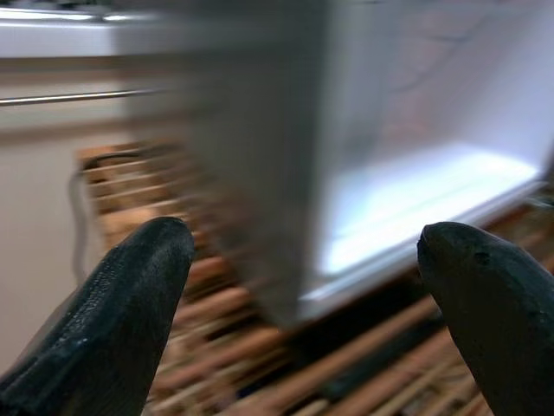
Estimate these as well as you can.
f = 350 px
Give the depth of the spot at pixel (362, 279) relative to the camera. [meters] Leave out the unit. 0.298
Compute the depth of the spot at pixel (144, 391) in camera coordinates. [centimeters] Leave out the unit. 7.2
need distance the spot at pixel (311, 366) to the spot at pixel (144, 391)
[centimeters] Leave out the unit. 19.7
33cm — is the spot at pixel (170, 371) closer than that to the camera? Yes.
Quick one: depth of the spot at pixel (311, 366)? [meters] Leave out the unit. 0.247
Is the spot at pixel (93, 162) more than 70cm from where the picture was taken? No.
